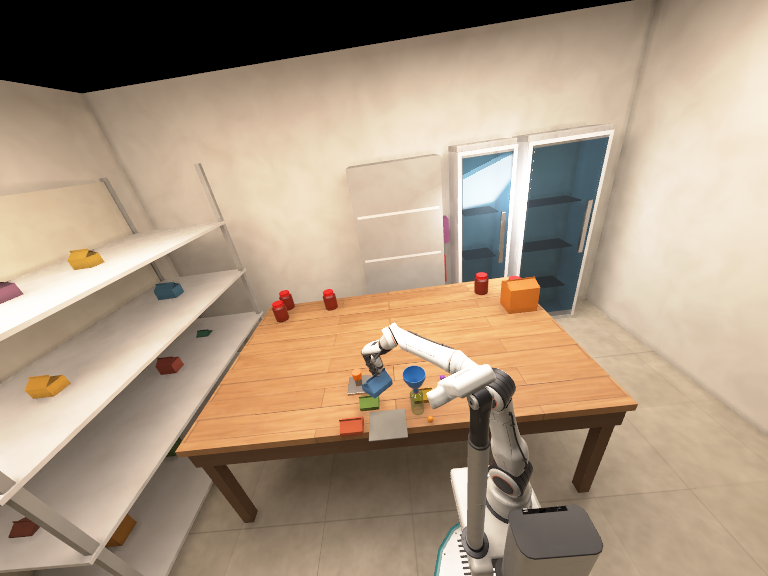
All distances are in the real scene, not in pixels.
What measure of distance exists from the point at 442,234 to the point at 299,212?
1.62 meters

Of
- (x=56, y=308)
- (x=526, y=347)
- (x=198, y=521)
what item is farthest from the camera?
(x=198, y=521)

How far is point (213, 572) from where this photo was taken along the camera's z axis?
1.73m

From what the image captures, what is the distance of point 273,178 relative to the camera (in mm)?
2953

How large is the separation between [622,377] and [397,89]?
11.268ft

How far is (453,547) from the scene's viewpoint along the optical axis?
1486 millimetres

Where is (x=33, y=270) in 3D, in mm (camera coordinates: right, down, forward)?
(-2512, -125, 1975)

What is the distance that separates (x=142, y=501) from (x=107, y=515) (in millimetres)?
784

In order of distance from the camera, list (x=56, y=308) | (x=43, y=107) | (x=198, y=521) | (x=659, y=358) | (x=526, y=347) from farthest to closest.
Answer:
(x=659, y=358) > (x=43, y=107) > (x=198, y=521) > (x=526, y=347) > (x=56, y=308)

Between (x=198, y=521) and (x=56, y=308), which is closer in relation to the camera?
(x=56, y=308)

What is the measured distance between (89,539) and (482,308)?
2.67 m

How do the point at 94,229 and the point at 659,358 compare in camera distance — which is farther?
the point at 659,358

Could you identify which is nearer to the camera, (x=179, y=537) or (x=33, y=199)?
(x=179, y=537)

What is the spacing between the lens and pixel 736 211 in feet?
6.55

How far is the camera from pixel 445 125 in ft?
9.04

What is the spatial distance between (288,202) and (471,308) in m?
2.25

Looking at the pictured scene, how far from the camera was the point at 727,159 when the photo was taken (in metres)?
2.01

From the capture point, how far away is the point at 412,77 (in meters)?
2.57

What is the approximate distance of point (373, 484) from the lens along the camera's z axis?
2.05m

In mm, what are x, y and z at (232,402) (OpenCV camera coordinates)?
(-965, 730, 1756)

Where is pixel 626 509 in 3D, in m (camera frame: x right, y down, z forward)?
(1.523, 1.391, 1.731)

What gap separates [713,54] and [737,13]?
0.21m

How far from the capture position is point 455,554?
146.0 cm
